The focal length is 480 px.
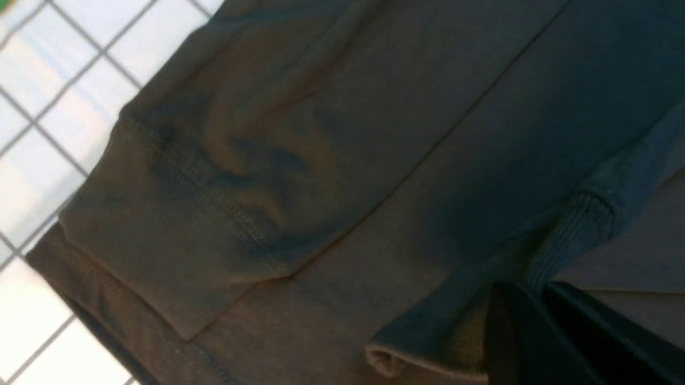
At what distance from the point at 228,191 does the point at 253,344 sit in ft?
0.22

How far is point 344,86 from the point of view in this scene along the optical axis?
0.22 m

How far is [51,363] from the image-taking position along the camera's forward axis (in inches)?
8.61

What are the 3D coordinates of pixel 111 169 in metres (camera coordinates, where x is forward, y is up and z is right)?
(0.220, 0.013, -0.105)

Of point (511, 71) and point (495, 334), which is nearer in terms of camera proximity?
point (495, 334)

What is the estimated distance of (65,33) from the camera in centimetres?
23.5

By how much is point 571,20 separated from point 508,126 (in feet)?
0.19

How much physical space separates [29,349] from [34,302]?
0.02m

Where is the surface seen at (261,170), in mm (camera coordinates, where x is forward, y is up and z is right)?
(217, 12, -37)

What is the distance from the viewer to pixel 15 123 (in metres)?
0.23

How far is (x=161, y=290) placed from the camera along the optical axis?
21.3 cm

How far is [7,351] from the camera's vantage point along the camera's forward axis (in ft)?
0.72

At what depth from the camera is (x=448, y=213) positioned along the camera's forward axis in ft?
0.70

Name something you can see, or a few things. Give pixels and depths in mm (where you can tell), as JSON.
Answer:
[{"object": "hem", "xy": [96, 282], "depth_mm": 216}, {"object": "ribbed sleeve cuff", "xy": [572, 236]}]

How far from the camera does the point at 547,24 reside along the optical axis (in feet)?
0.74

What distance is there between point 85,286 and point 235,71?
117mm

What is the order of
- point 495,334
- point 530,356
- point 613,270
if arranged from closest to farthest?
point 530,356 → point 495,334 → point 613,270
